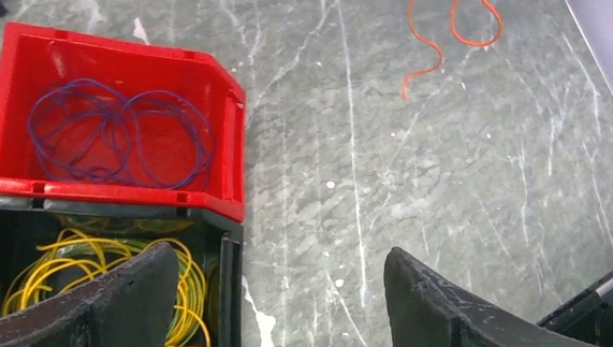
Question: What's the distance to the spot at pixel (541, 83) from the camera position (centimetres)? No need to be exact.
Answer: 62cm

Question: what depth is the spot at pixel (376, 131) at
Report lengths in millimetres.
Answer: 496mm

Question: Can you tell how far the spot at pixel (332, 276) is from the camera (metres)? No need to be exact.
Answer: 0.43m

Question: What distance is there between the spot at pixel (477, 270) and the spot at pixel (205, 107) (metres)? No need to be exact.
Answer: 0.33m

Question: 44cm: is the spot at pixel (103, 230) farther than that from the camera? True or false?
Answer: false

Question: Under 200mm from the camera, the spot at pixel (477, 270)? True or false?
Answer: false

